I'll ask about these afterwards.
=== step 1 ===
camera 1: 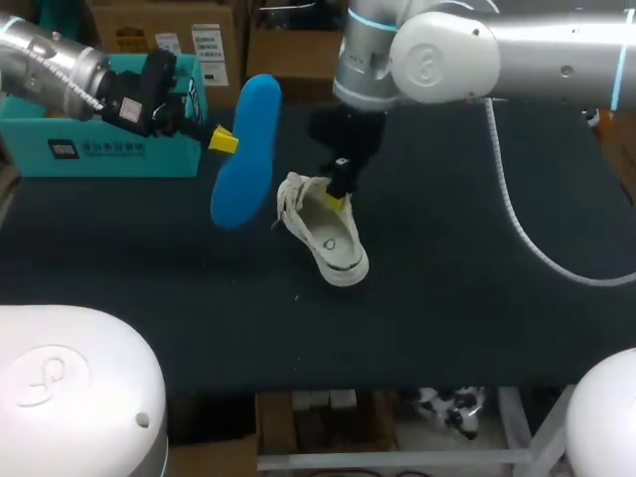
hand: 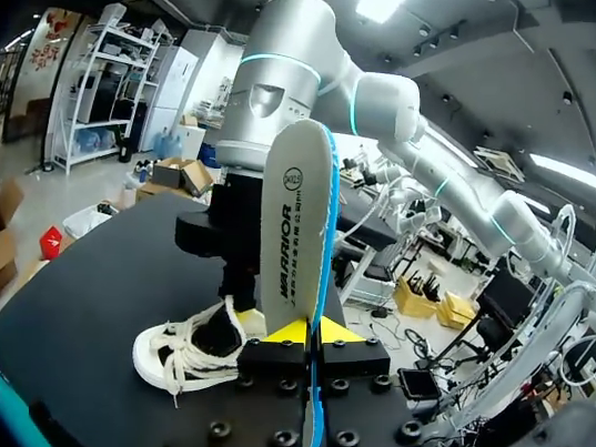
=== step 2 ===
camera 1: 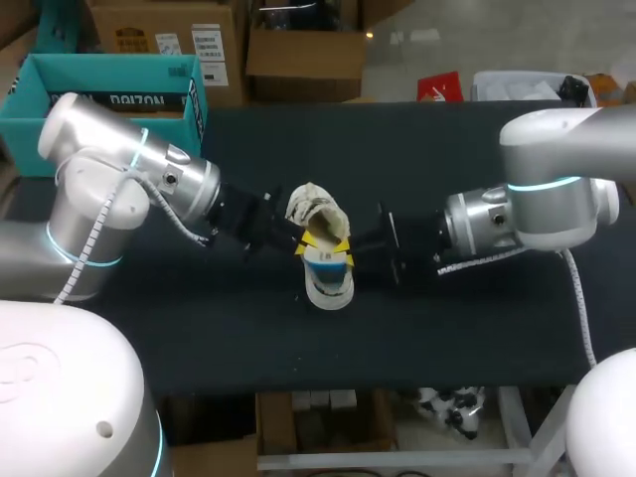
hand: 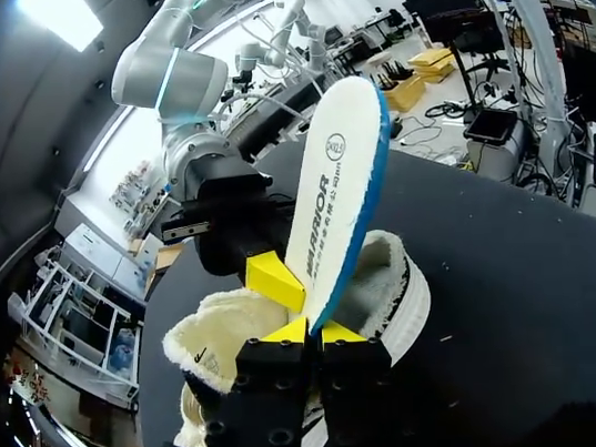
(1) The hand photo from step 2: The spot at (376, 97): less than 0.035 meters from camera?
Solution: Nope
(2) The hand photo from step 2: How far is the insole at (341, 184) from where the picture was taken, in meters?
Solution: About 0.09 meters.
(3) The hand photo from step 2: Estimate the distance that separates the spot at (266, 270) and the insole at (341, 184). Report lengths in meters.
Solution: I get 0.07 meters.
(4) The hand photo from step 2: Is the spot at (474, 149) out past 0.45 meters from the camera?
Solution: Yep
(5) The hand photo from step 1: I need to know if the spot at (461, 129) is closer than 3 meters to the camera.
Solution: Nope
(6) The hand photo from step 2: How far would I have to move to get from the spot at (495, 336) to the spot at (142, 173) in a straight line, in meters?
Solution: It's about 5.15 meters.
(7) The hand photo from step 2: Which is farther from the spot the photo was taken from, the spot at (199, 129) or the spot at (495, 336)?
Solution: The spot at (199, 129) is farther.
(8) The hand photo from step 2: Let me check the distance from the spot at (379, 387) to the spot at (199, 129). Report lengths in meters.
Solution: ~0.31 meters
